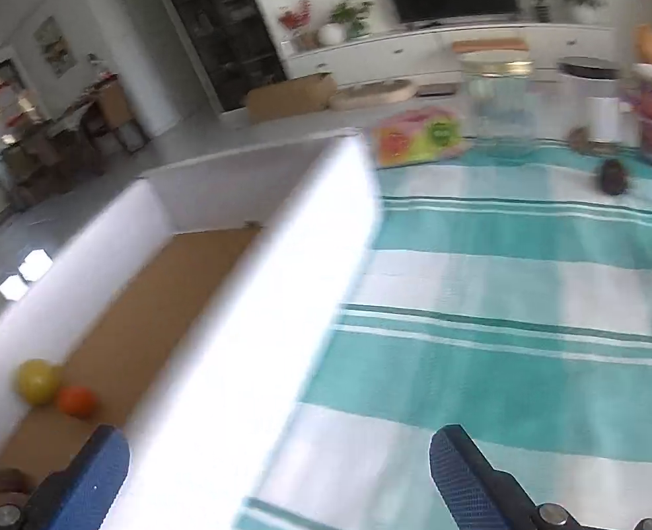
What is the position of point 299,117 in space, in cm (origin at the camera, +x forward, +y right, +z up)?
(279.0, -16.7, 106.5)

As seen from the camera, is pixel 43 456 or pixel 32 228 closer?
pixel 43 456

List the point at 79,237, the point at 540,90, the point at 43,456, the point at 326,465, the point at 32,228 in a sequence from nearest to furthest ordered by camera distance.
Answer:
the point at 326,465 < the point at 43,456 < the point at 79,237 < the point at 540,90 < the point at 32,228

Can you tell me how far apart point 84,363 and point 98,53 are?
4455 mm

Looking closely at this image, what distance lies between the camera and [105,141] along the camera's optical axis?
3.79 m

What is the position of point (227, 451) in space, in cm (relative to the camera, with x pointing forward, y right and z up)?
(19.2, -5.0, -9.7)

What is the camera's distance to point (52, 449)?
27.7 centimetres

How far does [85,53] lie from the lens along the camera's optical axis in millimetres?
3475

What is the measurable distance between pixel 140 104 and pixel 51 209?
144.2 cm

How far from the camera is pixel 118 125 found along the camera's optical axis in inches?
143.49

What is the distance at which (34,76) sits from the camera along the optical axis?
385.5cm

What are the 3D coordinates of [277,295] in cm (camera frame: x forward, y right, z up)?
(23.4, -2.8, -1.8)

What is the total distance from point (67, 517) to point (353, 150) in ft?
1.09

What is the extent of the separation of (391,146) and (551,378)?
0.36 meters

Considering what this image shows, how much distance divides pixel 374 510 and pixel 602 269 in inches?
10.08

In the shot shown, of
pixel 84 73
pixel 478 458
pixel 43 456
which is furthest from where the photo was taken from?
pixel 84 73

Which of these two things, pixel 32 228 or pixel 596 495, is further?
pixel 32 228

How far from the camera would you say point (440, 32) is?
2286 mm

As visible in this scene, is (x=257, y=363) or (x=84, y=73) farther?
(x=84, y=73)

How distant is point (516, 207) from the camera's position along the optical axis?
374 mm

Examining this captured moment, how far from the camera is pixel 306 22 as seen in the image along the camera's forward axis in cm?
271.4

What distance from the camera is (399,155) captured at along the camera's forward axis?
0.50 meters

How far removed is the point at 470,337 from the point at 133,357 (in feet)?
0.98
